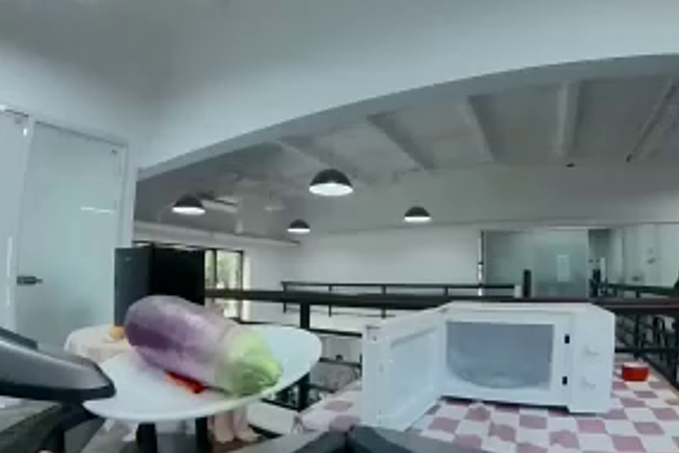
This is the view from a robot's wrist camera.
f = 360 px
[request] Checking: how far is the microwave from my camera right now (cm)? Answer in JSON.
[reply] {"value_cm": 97.3}
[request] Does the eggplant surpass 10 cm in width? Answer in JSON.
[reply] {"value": false}
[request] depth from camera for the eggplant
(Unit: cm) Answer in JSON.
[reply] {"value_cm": 20.0}
